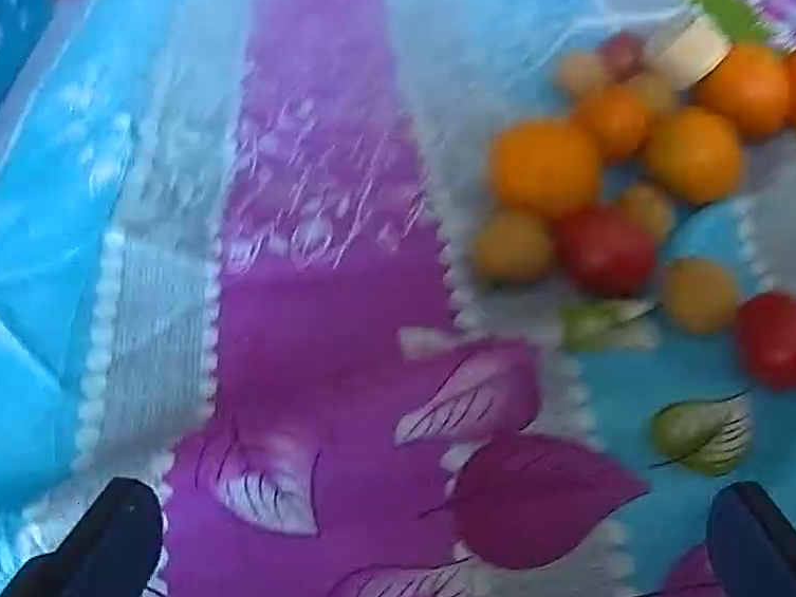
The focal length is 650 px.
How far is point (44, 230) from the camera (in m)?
0.210
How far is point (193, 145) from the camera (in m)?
0.243
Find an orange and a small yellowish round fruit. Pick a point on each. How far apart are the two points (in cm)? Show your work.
Orange: at (542, 164), depth ≈ 20.0 cm
Small yellowish round fruit: at (701, 297), depth ≈ 18.3 cm
Gap in the image plane ≈ 6.2 cm
Depth gap = 20.0 − 18.3 = 1.7 cm
Total distance = √(gap in the image plane² + depth gap²) = √(6.2² + 1.7²) = 6.4 cm
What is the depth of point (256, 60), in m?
0.280
